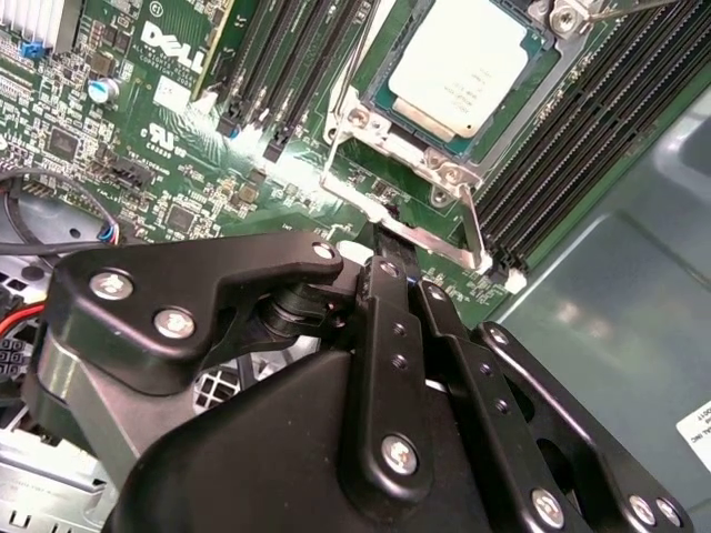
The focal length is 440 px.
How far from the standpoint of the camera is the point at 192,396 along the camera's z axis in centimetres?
7.2

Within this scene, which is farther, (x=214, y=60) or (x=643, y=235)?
(x=643, y=235)

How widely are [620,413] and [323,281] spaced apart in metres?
0.112

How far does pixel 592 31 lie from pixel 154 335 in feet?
0.608

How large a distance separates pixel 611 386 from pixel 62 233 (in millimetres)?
266

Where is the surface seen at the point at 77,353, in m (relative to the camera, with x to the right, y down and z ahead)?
(-0.043, 0.014, 0.067)

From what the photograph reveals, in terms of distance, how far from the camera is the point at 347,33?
0.168 meters

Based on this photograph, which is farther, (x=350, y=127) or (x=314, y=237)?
(x=350, y=127)

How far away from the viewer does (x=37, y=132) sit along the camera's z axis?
19.3 centimetres

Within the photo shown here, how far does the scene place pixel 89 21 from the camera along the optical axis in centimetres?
17.0

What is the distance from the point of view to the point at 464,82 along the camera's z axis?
16.9 cm

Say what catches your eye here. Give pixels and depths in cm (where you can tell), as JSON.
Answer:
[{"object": "white logo", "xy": [177, 50], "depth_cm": 17.4}, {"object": "thin locking lever", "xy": [428, 235]}]

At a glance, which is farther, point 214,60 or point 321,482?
point 214,60

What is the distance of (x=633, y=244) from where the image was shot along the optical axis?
17.5 cm

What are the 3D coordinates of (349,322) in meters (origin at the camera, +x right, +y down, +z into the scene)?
(-0.001, 0.015, 0.109)

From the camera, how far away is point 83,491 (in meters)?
0.192

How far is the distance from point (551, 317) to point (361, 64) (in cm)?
13.6

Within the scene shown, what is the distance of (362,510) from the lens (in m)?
0.060
